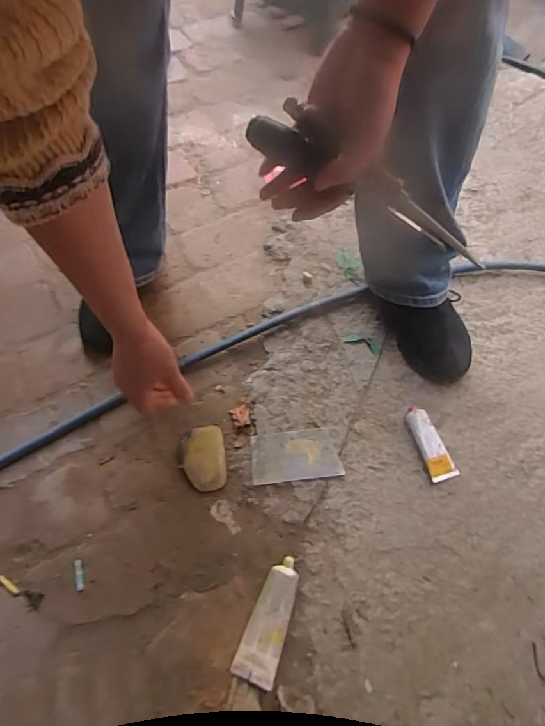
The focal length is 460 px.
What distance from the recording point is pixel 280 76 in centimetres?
108.7

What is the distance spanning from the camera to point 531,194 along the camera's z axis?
89.0 cm

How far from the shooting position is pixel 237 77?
1069 millimetres

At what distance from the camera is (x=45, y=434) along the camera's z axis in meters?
0.69

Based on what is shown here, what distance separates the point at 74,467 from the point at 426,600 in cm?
50.7

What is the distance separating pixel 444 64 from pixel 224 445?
0.53 metres

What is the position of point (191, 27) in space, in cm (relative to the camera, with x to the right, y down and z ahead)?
(-18.0, -74.8, 102.5)

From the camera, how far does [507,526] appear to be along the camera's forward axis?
1.984 ft

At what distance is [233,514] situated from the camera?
63.0cm

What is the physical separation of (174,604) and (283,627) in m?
0.14

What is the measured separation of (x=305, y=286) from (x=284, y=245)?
0.329 feet

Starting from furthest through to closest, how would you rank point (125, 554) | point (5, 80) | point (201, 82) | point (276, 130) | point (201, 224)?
1. point (201, 82)
2. point (201, 224)
3. point (125, 554)
4. point (276, 130)
5. point (5, 80)

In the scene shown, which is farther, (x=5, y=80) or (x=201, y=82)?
(x=201, y=82)

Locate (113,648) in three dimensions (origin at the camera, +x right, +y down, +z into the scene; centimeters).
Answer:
(-19.7, 35.5, 57.0)

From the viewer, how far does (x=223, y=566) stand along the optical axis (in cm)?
60.3

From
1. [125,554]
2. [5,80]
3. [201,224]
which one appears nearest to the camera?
[5,80]

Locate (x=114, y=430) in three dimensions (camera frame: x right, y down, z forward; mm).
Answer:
(-239, 102, 698)

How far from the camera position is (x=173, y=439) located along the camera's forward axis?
699 millimetres

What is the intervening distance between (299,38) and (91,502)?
1.12m

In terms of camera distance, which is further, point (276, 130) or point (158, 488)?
point (158, 488)

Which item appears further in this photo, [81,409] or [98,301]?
[81,409]

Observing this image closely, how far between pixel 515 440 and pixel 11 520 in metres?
0.71

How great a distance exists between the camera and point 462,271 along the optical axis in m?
0.83
